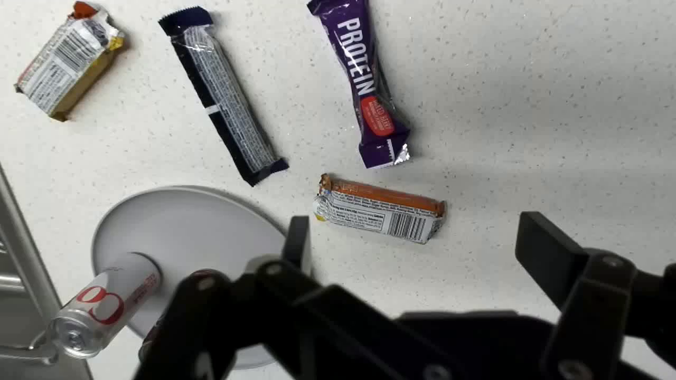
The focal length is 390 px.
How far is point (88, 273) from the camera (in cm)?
48.2
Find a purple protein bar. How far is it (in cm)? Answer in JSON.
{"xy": [369, 86], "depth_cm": 30.0}
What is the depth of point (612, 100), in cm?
31.2
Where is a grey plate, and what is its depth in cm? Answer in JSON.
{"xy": [177, 223], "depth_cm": 42.4}
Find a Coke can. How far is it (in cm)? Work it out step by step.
Position in the image: (85, 325)
Edges: (86, 286), (125, 324)
Apparent size = √((125 - 86)² + (324 - 286)²) = 54 px
Actual size ≈ 5.5 cm
Depth = focal length · actual size / apparent size = 390 · 5.5 / 54 = 39.7 cm
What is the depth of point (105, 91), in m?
0.368
